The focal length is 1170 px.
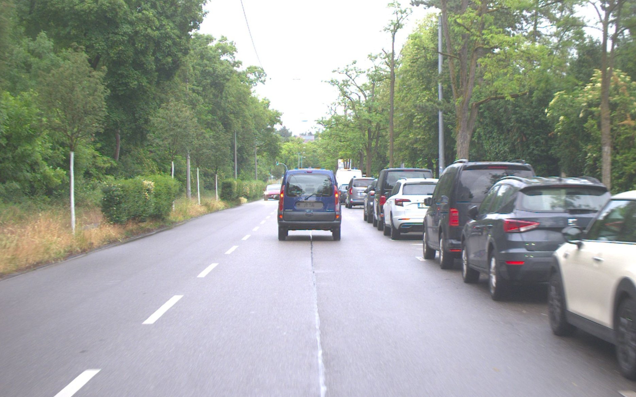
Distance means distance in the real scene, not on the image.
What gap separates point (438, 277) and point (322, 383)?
977 centimetres

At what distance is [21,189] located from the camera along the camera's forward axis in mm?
45018

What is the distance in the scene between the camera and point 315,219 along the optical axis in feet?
94.7

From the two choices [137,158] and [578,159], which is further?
[137,158]

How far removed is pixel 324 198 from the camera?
2881 cm

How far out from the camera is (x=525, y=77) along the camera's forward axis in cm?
4489

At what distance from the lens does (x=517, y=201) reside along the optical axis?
47.7ft

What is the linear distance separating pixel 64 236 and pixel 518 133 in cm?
2430

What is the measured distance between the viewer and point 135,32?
64.2m

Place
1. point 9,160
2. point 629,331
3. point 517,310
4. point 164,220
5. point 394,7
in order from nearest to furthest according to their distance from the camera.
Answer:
point 629,331 < point 517,310 < point 164,220 < point 9,160 < point 394,7

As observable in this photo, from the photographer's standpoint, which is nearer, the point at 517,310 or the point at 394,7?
the point at 517,310

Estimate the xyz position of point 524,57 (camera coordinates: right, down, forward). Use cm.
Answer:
(704, -478, 3974)

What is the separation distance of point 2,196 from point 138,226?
25.7 ft

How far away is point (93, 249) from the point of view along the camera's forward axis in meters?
26.5

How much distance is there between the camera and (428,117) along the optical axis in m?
70.5

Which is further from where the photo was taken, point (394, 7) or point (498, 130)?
point (394, 7)

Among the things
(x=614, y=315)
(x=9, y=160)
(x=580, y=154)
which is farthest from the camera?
(x=9, y=160)

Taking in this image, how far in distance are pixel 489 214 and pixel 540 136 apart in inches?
1052

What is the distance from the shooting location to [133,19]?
64.8m

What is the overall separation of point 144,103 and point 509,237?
2160 inches

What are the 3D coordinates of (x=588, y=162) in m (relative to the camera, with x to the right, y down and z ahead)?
(8.26, -1.09, 35.64)

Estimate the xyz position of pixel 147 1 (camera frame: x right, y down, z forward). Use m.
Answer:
(-9.93, -11.42, 68.09)

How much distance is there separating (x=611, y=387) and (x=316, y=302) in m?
6.17
